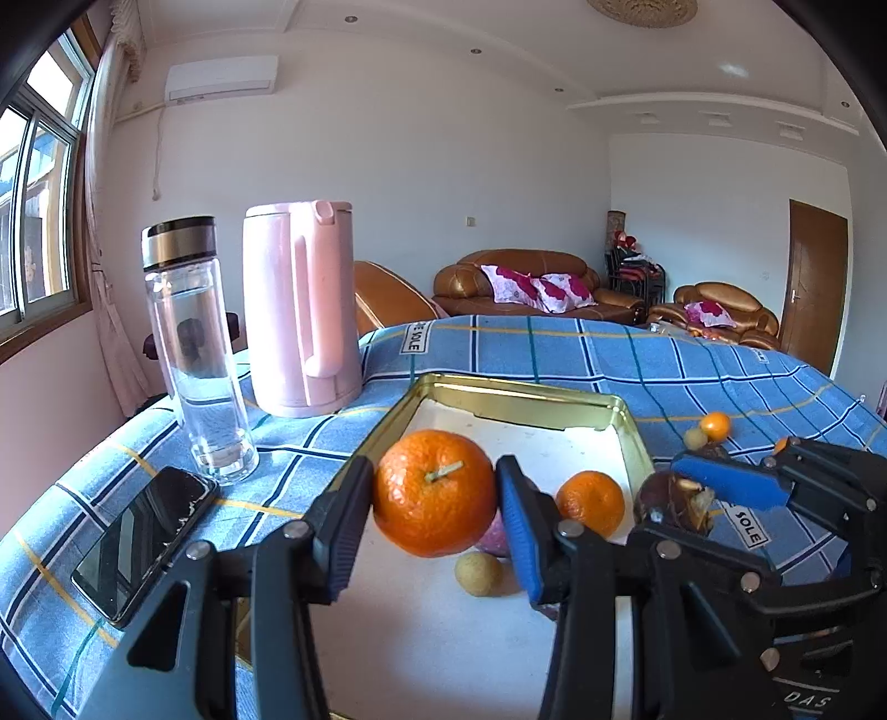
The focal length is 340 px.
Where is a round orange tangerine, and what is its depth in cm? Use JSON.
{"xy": [434, 492], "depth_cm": 10.0}
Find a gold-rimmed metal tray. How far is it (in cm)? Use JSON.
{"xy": [521, 400], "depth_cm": 31.3}
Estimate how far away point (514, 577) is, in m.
0.167
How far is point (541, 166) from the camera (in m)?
2.982
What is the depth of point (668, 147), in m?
2.789
